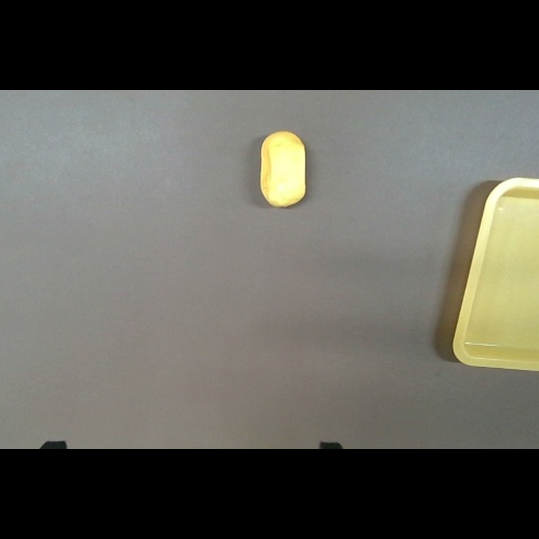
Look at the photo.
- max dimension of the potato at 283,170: 91 mm.
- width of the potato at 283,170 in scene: 56 mm.
